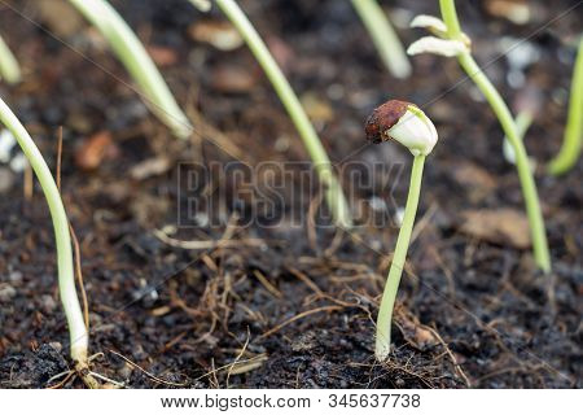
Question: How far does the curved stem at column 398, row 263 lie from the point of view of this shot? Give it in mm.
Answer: approximately 218 mm

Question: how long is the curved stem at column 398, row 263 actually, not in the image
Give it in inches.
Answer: approximately 1.4 in

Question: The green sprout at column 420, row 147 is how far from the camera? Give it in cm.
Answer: approximately 21.0 cm

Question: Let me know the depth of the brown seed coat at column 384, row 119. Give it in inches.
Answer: approximately 8.2 in

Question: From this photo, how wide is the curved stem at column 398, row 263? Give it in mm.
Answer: approximately 2 mm

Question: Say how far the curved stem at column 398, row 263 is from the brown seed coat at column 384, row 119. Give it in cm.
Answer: approximately 2.6 cm

